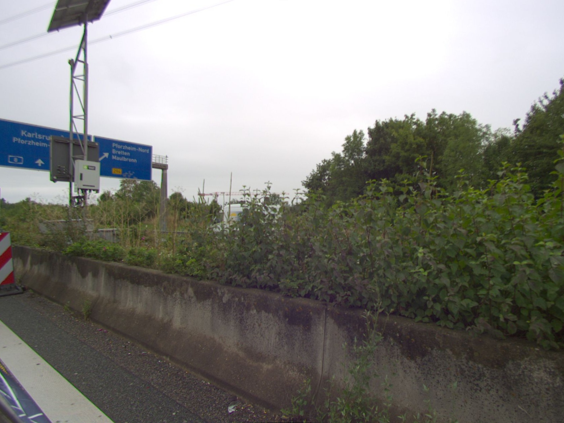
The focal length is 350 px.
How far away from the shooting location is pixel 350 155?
3564 centimetres

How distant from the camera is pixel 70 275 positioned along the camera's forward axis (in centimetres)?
598

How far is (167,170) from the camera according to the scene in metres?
45.1

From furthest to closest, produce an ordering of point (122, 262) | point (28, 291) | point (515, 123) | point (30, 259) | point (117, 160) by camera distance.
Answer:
point (117, 160), point (515, 123), point (30, 259), point (28, 291), point (122, 262)

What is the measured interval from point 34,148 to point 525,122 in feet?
145

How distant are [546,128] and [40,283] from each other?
90.0 ft

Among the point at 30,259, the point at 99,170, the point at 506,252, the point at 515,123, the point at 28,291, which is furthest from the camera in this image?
the point at 515,123

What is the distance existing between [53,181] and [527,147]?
27874mm

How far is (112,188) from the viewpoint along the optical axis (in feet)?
20.7

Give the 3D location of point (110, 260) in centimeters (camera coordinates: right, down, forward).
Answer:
(-265, 73, 546)

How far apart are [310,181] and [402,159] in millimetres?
14921

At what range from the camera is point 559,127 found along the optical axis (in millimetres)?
21849

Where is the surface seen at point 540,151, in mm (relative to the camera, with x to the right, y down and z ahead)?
(18531, -4158, 24919)

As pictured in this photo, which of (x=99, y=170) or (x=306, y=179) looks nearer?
(x=99, y=170)

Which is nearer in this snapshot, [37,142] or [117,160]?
[37,142]

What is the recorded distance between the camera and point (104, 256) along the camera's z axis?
17.4 feet

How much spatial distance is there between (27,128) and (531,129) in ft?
143

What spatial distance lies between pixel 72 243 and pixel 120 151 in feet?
122

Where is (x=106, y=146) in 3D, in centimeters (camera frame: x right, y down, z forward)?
(-1939, -699, 3920)

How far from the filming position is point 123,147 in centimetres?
4022

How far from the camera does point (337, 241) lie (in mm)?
3015

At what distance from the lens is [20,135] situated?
3335 centimetres

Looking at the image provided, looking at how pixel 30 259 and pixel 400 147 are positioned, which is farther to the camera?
pixel 400 147
